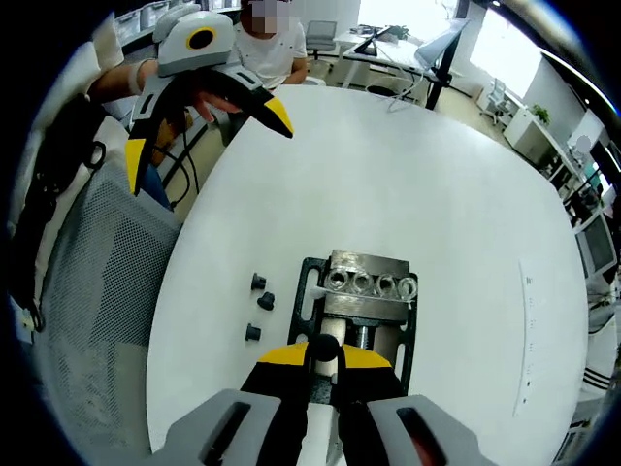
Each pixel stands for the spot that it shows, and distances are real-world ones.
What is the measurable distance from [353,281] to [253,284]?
0.106 meters

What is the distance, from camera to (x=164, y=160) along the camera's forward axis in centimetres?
109.4

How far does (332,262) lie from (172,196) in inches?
56.64

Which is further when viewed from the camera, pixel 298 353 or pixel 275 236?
pixel 275 236

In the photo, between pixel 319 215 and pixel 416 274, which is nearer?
pixel 416 274

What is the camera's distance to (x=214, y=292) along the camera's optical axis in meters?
0.211

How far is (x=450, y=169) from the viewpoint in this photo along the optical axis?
321 mm

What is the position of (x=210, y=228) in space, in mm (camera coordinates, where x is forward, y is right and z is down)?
(244, -146, -23)

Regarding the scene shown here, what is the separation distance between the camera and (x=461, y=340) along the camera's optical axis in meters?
0.195

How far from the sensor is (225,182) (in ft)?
0.912

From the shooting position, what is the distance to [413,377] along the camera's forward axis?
17.9cm

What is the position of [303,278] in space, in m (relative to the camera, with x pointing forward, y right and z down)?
(0.220, -0.019, 0.035)

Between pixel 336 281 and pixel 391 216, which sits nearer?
pixel 336 281

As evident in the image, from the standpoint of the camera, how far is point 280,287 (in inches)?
8.61

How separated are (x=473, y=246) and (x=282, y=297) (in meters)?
0.281

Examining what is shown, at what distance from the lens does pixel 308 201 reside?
0.877 feet

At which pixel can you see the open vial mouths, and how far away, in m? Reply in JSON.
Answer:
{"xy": [362, 282], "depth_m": 0.175}

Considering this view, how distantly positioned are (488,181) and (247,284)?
1.637 feet
